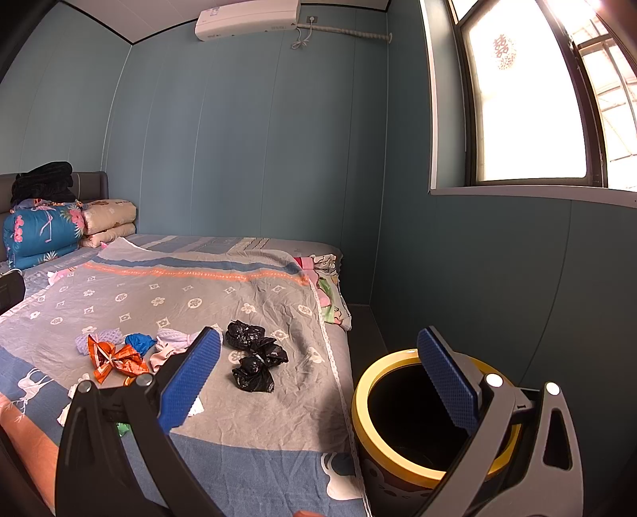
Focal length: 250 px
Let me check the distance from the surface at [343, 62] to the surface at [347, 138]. About 0.69 metres
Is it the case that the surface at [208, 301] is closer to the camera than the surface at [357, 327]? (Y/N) Y
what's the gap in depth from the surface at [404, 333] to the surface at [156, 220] About 0.71 metres
